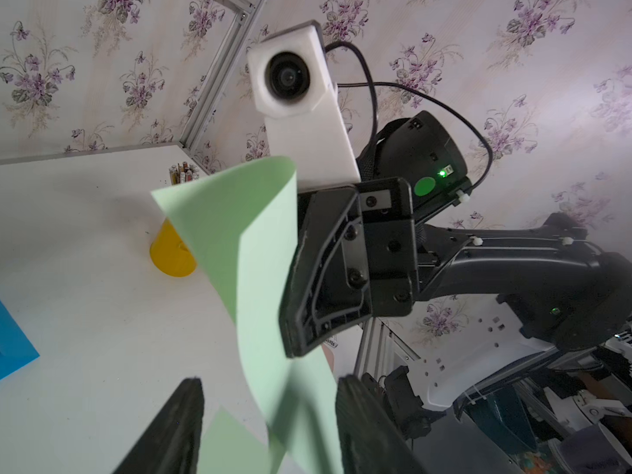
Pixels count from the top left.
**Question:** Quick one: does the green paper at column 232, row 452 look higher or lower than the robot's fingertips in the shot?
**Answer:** Lower.

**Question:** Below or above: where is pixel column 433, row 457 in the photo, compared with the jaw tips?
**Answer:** Below.

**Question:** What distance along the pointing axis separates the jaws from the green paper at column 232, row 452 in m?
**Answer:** 0.159 meters.

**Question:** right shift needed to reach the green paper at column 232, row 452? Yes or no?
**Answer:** No.

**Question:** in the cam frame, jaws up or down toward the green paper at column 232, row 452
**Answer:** Down.

